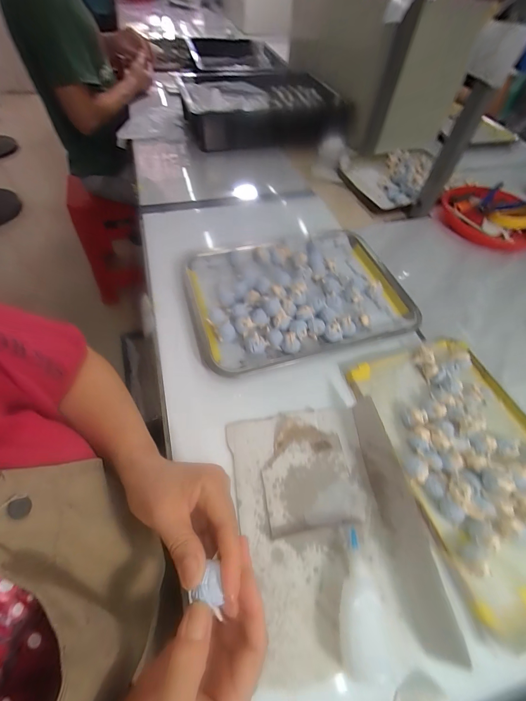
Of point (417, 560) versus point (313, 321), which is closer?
point (417, 560)

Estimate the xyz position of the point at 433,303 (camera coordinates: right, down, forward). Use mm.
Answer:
(312, -87, 518)

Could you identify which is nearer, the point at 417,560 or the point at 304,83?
the point at 417,560

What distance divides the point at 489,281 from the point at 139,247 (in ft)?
4.360

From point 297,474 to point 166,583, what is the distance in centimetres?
23.7

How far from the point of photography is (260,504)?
0.310 m

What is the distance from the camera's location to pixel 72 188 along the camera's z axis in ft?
3.761

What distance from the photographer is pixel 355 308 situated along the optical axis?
483 millimetres

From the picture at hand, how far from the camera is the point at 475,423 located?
1.119 feet

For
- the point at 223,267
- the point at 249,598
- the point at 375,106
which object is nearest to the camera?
the point at 249,598

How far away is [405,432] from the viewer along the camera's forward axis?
1.187 feet

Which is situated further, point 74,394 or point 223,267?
point 223,267

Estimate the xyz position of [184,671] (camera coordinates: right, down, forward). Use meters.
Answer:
(-0.045, 0.183, 0.161)

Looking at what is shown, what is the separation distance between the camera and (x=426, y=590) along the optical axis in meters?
0.255

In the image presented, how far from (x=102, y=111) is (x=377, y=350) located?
1038 mm

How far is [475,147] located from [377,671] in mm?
1247

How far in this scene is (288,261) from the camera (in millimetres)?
516

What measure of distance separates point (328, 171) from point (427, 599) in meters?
0.872

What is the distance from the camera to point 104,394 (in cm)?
31.9

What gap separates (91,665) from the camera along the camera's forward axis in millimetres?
154

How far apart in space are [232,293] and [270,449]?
250mm

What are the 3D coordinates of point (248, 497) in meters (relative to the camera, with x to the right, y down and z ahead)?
(-0.016, 0.163, 0.312)

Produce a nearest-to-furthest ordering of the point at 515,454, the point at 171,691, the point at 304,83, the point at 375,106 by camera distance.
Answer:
the point at 171,691
the point at 515,454
the point at 375,106
the point at 304,83
